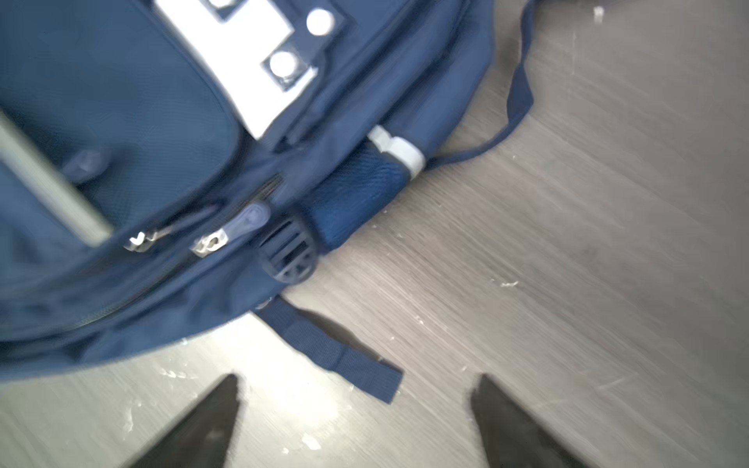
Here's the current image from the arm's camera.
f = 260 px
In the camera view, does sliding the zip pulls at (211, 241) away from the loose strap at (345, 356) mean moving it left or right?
Left

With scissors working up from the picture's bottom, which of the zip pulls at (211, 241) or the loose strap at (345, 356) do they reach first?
The loose strap

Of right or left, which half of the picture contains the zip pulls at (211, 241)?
Left

